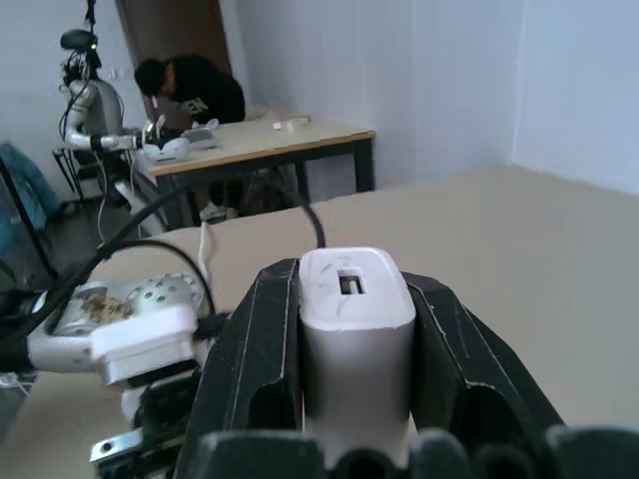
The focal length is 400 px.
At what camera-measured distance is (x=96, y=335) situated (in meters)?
0.189

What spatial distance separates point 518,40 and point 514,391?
35.44 inches

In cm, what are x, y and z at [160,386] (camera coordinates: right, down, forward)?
(-8.8, 8.5, 22.5)

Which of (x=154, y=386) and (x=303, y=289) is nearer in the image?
(x=303, y=289)

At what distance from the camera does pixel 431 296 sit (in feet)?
0.252

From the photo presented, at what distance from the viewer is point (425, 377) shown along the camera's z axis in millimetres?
70

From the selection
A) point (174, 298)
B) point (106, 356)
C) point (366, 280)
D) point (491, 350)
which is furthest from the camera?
point (174, 298)

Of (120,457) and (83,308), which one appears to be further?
(83,308)

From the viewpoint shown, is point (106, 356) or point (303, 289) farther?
point (106, 356)

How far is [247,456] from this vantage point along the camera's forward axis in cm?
4.8

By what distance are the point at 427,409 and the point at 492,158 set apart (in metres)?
0.928

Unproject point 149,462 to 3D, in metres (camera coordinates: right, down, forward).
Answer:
(-0.092, 0.125, 0.217)

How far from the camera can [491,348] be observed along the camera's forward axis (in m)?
0.064

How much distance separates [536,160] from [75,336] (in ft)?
2.762

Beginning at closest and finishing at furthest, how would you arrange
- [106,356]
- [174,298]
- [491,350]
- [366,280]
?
[491,350] < [366,280] < [106,356] < [174,298]

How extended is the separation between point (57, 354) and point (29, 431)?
0.377ft

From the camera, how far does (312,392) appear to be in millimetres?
77

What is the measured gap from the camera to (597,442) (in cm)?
4.9

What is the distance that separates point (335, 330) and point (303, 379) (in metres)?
0.014

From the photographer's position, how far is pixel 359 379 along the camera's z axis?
7.4 cm

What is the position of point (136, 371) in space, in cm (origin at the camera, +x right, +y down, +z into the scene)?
(-8.7, 6.5, 19.0)

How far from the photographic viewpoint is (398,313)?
2.91 inches

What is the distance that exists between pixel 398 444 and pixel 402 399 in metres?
0.012
